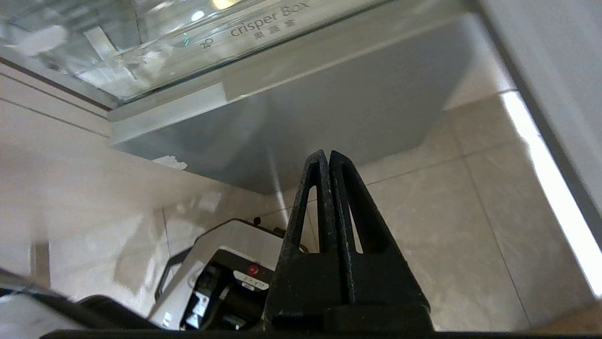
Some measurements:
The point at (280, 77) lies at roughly 41cm from the camera.
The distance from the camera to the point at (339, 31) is 40cm.
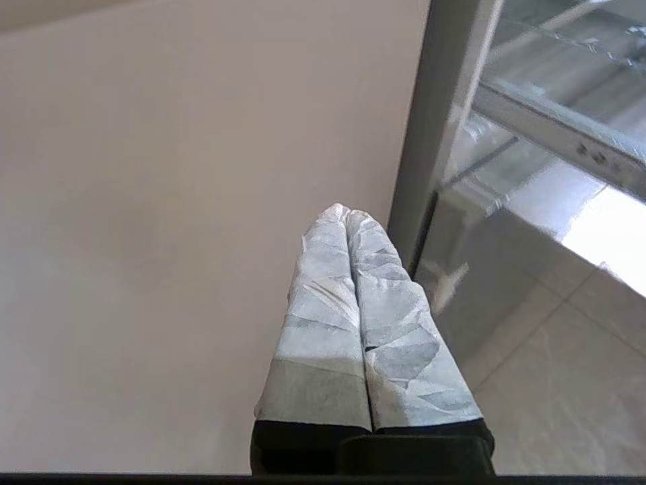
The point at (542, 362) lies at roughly 120cm from the camera.
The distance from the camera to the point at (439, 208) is 53cm.
